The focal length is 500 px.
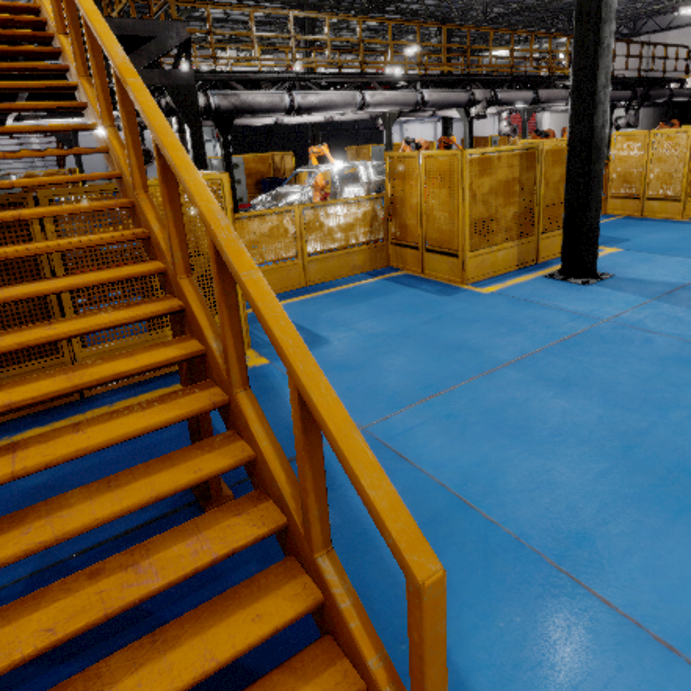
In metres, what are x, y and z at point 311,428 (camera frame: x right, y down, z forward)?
(-0.14, 0.33, 2.12)

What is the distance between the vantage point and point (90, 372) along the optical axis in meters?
2.75

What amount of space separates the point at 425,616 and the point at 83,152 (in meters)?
3.95

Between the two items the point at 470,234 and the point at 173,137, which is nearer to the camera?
the point at 173,137

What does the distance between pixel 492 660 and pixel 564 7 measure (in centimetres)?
3481

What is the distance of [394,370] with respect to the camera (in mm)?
5718

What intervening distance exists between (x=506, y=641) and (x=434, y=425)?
2035 millimetres

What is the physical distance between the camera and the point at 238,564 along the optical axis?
3339 millimetres

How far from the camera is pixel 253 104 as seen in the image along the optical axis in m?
10.4

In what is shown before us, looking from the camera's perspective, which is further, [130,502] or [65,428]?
[65,428]

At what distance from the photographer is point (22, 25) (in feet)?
16.5

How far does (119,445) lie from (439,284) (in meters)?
5.82

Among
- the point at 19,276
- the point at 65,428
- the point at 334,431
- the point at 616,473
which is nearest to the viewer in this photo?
the point at 334,431

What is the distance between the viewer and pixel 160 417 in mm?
2655

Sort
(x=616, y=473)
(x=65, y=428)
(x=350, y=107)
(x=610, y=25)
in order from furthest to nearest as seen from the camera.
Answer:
(x=350, y=107) → (x=610, y=25) → (x=616, y=473) → (x=65, y=428)

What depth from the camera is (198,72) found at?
1012 centimetres

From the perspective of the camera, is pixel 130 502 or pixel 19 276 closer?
pixel 130 502

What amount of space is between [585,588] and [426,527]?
96 centimetres

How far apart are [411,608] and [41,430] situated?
15.1 ft

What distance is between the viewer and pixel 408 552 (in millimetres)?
1664

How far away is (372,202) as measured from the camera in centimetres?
945

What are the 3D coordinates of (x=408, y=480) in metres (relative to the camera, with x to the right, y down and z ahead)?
(0.47, 1.00, 3.98)

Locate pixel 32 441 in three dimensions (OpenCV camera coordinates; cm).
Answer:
(-154, 45, 253)
